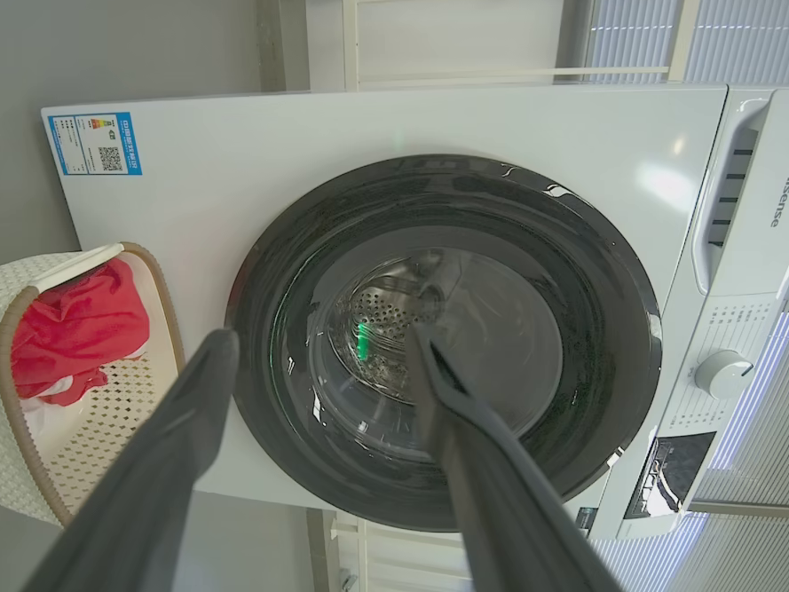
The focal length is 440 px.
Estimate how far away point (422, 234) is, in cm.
43.5
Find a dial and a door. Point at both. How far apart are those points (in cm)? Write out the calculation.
Dial: at (723, 373), depth ≈ 43.1 cm
Door: at (602, 308), depth ≈ 40.7 cm
Difference in the image plane ≈ 16.0 cm
Depth difference = 43.1 - 40.7 = 2.4 cm
Total distance = sqrt(difference in the image plane^2 + depth difference^2) = sqrt(16.0^2 + 2.4^2) = 16.2 cm
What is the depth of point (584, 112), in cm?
35.2
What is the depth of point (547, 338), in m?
0.47
